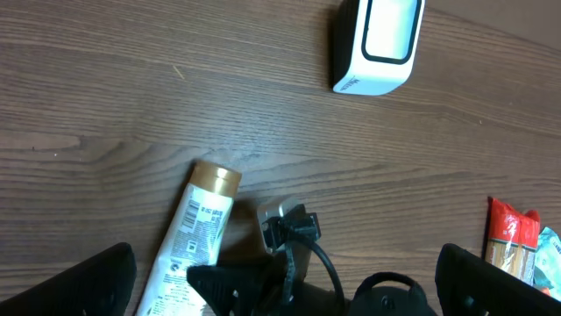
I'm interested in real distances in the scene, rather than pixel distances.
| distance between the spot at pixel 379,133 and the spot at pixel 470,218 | 8.7 in |
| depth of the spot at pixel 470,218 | 18.2 in |
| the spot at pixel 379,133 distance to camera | 16.1 in |
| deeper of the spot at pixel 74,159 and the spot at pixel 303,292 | the spot at pixel 74,159 |
